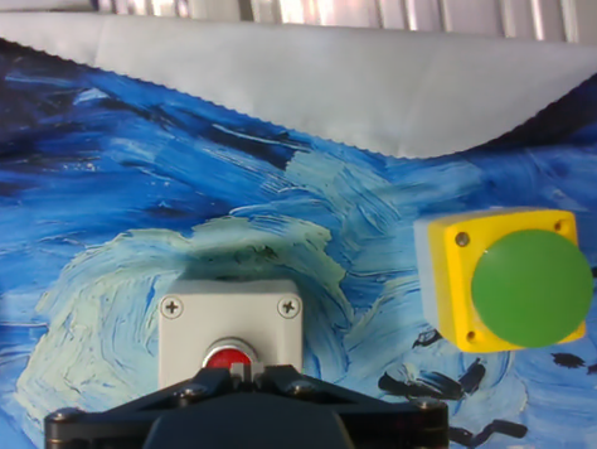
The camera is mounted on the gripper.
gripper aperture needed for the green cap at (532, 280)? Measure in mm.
61 mm.

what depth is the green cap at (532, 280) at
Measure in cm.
28.6 cm.

